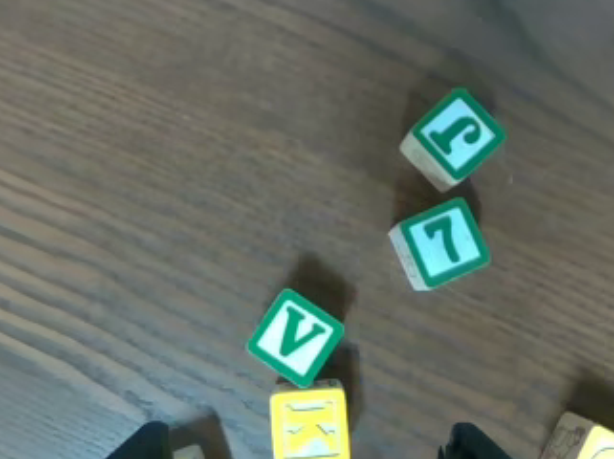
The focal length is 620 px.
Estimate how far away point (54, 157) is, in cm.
28.9
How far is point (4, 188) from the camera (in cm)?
28.8
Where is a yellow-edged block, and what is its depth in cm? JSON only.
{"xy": [308, 414], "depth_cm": 24.8}
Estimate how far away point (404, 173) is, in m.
0.289
